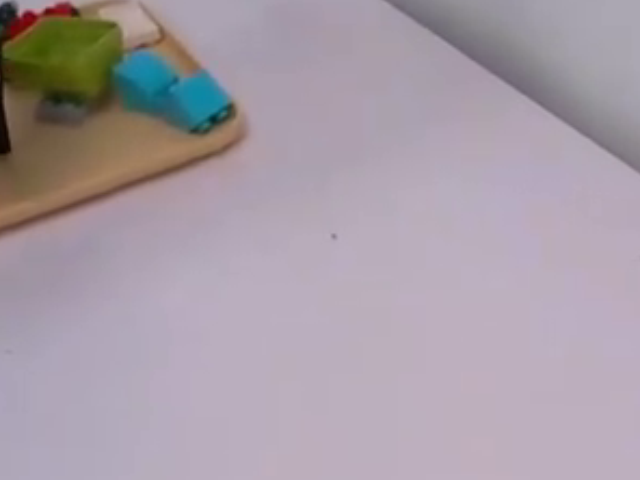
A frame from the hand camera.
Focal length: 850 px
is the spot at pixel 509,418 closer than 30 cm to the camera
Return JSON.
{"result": false}
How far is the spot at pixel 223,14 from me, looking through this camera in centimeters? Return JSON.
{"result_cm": 74.7}
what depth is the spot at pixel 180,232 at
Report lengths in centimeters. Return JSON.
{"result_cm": 51.7}
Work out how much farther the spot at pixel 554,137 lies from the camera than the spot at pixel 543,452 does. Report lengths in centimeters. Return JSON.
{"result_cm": 18.7}
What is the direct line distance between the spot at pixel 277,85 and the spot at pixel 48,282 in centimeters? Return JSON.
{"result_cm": 22.9}
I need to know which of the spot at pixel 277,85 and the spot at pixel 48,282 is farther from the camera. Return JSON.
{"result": "spot at pixel 277,85"}
